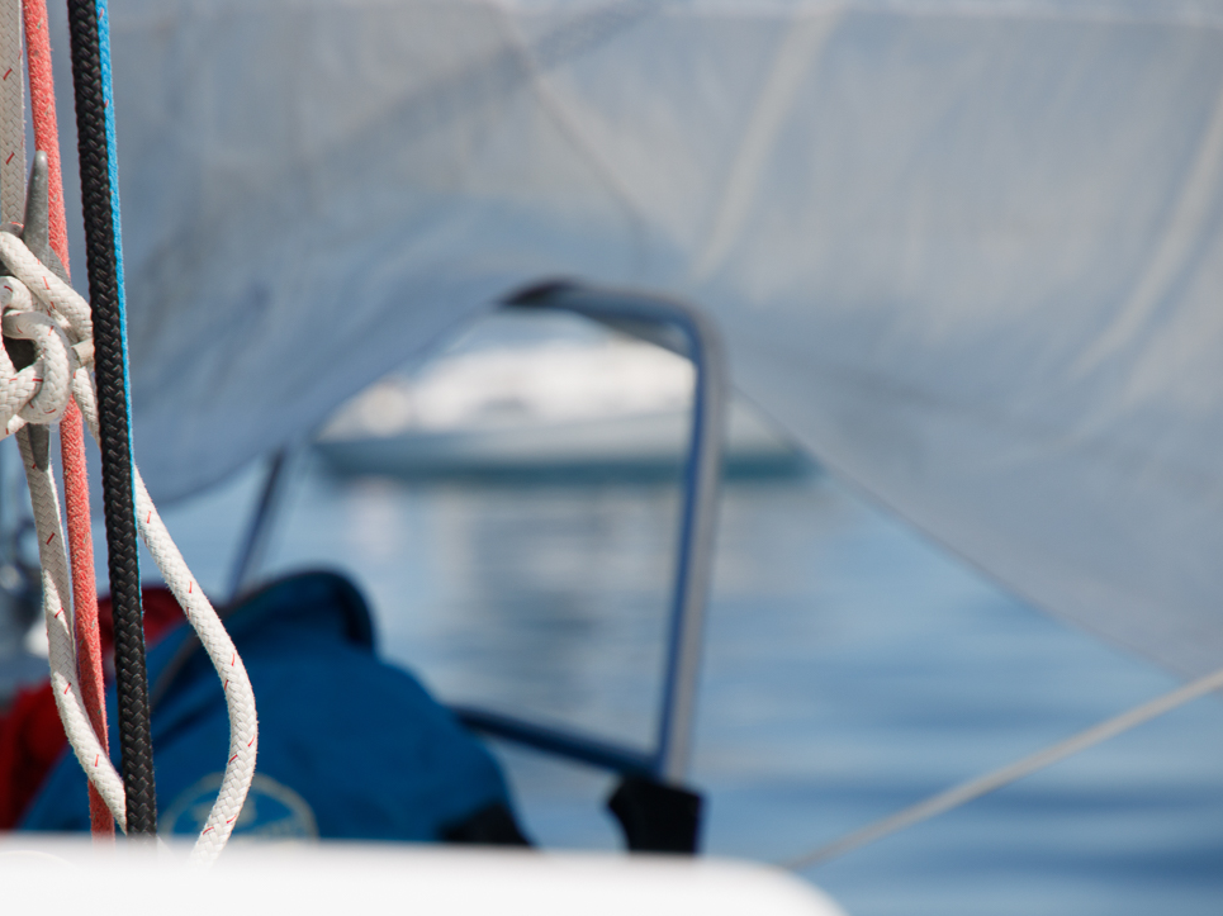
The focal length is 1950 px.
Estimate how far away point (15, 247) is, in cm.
108.1
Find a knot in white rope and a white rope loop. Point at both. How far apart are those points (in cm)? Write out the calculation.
Knot in white rope: at (36, 324), depth ≈ 107.1 cm
White rope loop: at (43, 403), depth ≈ 107.3 cm
Gap across the image ≈ 4.4 cm
Depth gap = 107.3 - 107.1 = 0.2 cm
Total distance = √(gap across the image² + depth gap²) = √(4.4² + 0.2²) = 4.4 cm
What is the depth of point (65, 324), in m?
1.093
